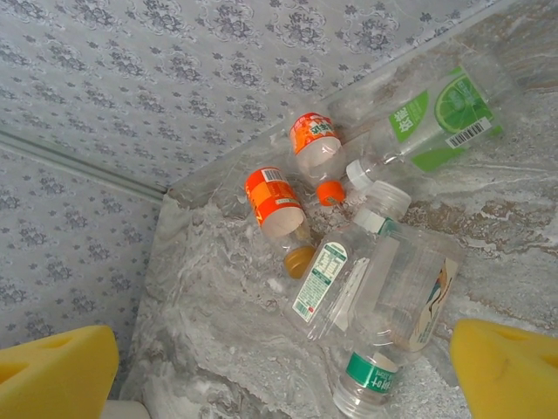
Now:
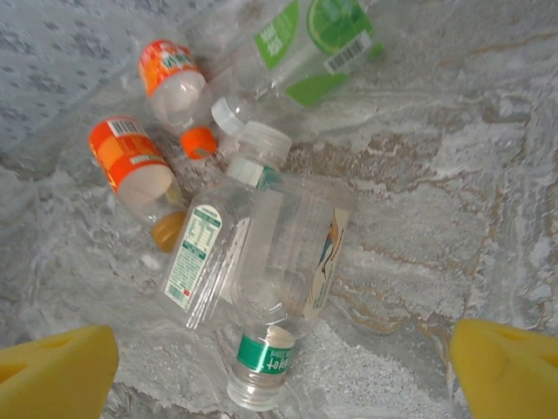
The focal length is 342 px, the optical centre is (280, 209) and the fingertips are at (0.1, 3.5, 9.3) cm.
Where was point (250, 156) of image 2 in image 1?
[375, 208]
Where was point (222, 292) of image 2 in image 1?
[337, 319]
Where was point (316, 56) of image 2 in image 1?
[440, 134]
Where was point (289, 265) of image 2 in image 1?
[398, 304]
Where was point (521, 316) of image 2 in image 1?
out of view
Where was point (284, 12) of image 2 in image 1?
[416, 99]
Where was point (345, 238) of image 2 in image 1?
[453, 287]
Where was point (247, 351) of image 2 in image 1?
[355, 366]
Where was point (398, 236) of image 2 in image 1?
[505, 292]
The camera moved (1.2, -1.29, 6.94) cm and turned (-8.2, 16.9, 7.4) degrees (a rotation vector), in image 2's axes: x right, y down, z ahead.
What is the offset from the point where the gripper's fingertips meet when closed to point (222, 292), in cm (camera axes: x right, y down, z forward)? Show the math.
Match in image 1: (337, 319)
Lens distortion: small
With the camera's turn undone = (337, 319) rotated by (8.2, -16.9, -7.4) degrees = (245, 265)
Shift in y = 265 - 292 = -27 px
Pixels from centre = 265 - 209 = 56 px
Depth = (focal length * move down - pixels from centre * move ahead) / shift = (342 * (-1.29) - 56 * 6.94) / (-27) = (-441.18 - 388.64) / (-27) = -829.82 / (-27) = 30.7 cm
Right of the camera = (x - centre x) * depth / focal length = (222 - 280) * 30.7 / 342 = -5.2 cm
Down from the camera = (y - centre y) * depth / focal length = (292 - 209) * 30.7 / 342 = 7.5 cm
Offset = (right, down, depth) - fingertips = (-5.2, 7.5, 30.7) - (0.1, 3.5, 9.3) = (-5.3, 4.0, 21.4) cm
Between the fingers? no
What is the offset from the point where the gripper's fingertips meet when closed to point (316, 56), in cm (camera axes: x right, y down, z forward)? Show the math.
Match in image 1: (440, 134)
Lens distortion: small
With the camera's turn undone = (440, 134) rotated by (8.2, -16.9, -7.4) degrees = (320, 76)
Shift in y = 76 - 56 = 20 px
Pixels from centre = 76 - 209 = -133 px
Depth = (focal length * move down - pixels from centre * move ahead) / shift = (342 * (-1.29) - (-133) * 6.94) / 20 = (-441.18 - (-923.02)) / 20 = 481.84 / 20 = 24.1 cm
Right of the camera = (x - centre x) * depth / focal length = (316 - 280) * 24.1 / 342 = 2.5 cm
Down from the camera = (y - centre y) * depth / focal length = (56 - 209) * 24.1 / 342 = -10.8 cm
Offset = (right, down, depth) - fingertips = (2.5, -10.8, 24.1) - (0.1, 3.5, 9.3) = (2.4, -14.3, 14.8) cm
Between the fingers? no
